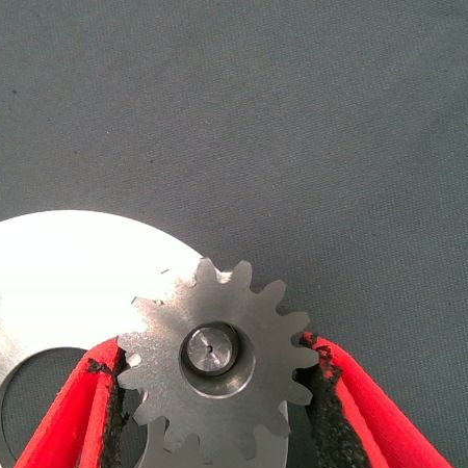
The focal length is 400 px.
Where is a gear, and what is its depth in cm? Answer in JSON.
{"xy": [214, 359], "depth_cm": 8.7}
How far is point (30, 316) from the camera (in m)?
0.130
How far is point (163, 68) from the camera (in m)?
0.139
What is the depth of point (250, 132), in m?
0.138
